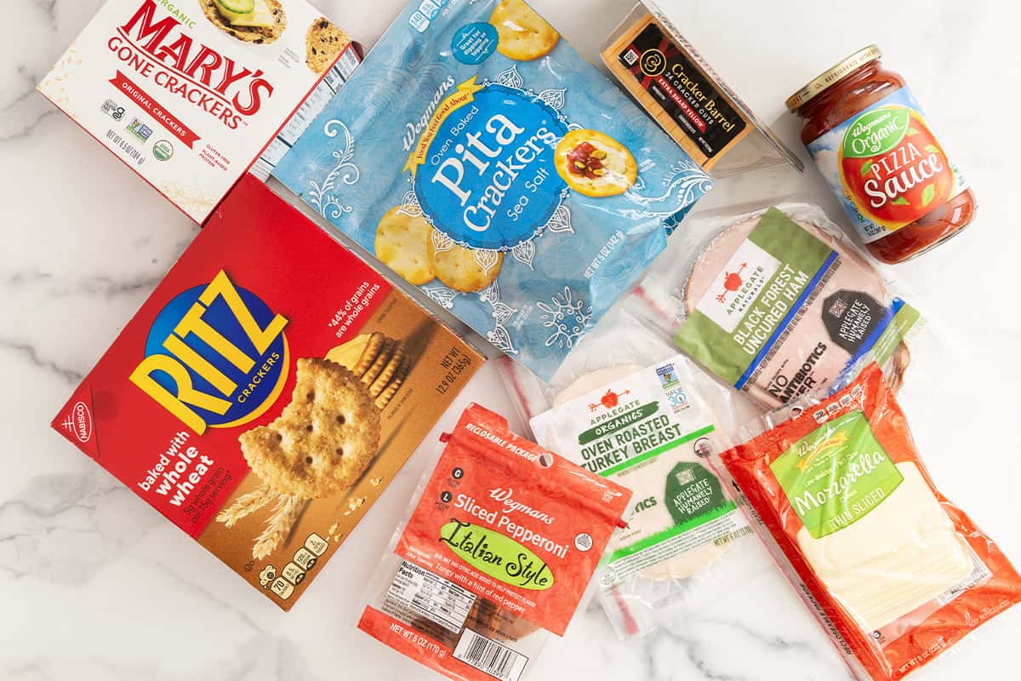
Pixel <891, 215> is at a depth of 558 mm.
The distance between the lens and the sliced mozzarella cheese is 595 mm.
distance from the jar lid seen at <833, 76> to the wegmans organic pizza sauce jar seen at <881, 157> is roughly 59 mm
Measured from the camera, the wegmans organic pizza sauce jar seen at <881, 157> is 552 mm away.
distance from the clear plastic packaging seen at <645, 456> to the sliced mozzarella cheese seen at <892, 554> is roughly 175 mm
